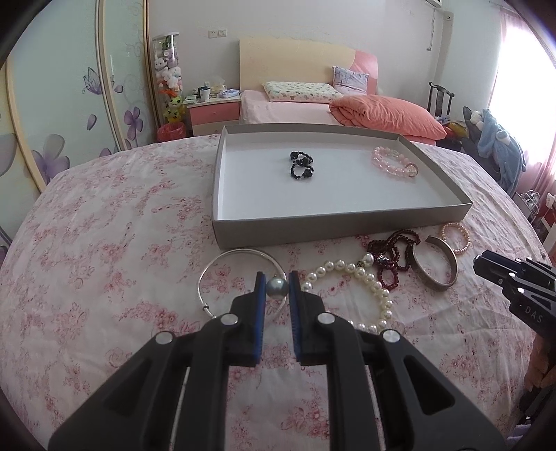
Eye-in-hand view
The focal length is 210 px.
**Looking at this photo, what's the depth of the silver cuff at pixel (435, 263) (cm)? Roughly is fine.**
About 18 cm.

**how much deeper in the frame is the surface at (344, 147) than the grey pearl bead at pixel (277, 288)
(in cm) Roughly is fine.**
About 20 cm.

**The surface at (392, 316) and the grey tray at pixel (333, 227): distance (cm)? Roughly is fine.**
About 9 cm.

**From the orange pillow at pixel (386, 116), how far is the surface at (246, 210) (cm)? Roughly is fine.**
About 117 cm.

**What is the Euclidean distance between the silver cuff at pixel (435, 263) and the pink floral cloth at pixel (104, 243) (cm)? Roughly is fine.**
About 35 cm.

